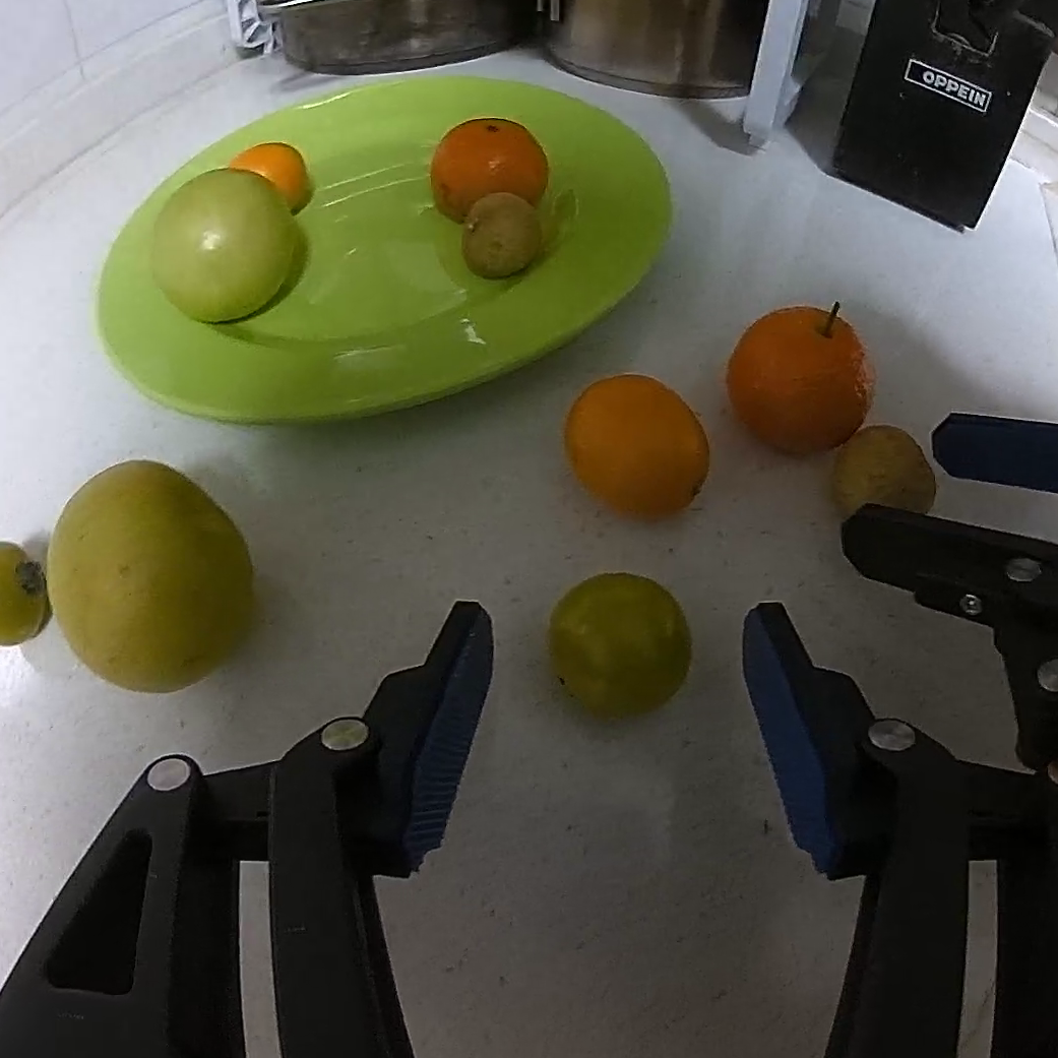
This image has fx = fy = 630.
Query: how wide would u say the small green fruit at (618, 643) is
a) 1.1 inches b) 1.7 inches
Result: a
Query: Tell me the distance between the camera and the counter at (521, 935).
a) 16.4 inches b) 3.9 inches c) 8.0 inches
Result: b
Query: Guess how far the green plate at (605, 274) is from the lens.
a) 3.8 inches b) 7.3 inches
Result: b
